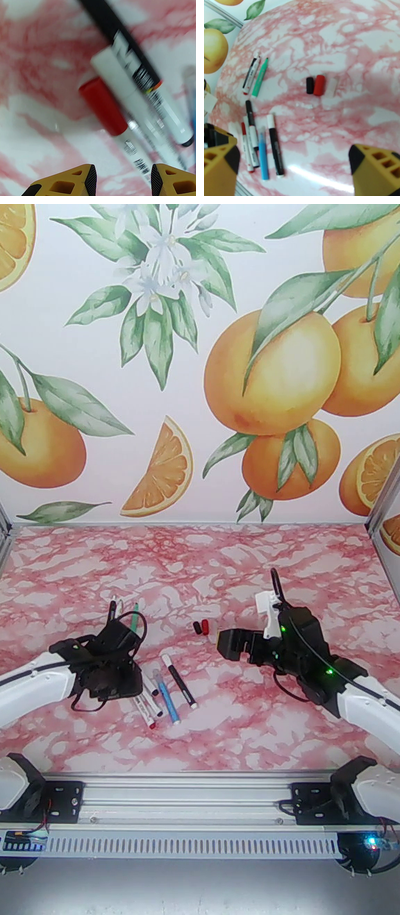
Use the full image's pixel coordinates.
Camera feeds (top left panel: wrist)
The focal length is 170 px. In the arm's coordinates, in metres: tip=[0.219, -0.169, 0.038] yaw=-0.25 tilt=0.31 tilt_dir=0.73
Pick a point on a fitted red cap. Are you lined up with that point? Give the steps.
Fitted red cap: pixel (103, 107)
Spot straight below the gripper: (106, 139)
Error right in the image: about -0.003 m
Error up in the image: about 0.032 m
Image right, in the arm's axes = (cos(yaw), sin(yaw)) = (cos(-0.25), sin(-0.25)) = (0.969, -0.247)
Image up, in the arm's axes = (-sin(yaw), cos(yaw)) = (0.247, 0.969)
Move = error right * image right + error up * image up = -0.003 * (0.969, -0.247) + 0.032 * (0.247, 0.969) = (0.005, 0.032) m
New position = tip + move = (0.219, -0.169) + (0.005, 0.032) = (0.224, -0.137) m
Length of the move = sqrt(0.005^2 + 0.032^2) = 0.032 m
Lined up (within 0.02 m)? 0.032 >= 0.02, so no
